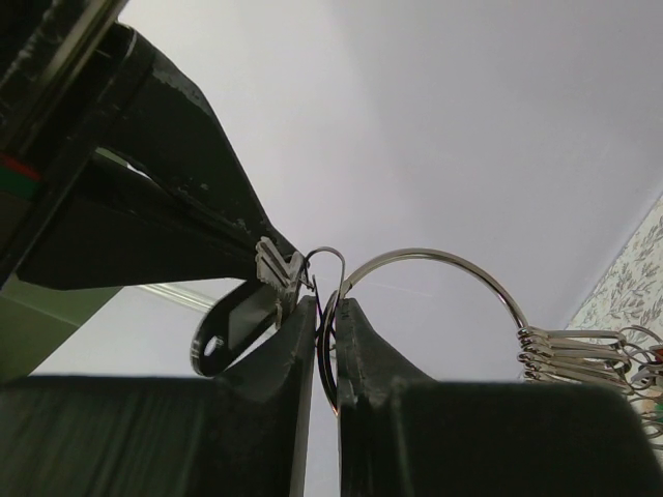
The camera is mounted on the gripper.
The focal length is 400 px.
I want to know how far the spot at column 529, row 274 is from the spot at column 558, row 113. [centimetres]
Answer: I get 28.0 centimetres.
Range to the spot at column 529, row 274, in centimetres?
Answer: Close to 71.5 centimetres.
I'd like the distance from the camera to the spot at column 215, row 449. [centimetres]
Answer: The spot at column 215, row 449 sits about 3.1 centimetres away.
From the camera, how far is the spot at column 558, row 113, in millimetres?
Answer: Approximately 572 millimetres.
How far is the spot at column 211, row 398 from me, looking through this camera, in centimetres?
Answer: Roughly 3.2 centimetres.
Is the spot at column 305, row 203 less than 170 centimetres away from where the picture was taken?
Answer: Yep.
